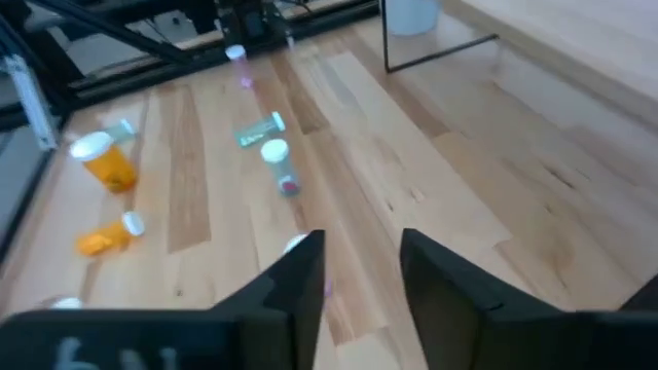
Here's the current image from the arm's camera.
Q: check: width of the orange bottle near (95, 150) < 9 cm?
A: Yes
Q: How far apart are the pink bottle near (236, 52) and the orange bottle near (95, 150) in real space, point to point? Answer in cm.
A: 24.4 cm
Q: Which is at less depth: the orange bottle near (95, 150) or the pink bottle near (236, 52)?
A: The orange bottle
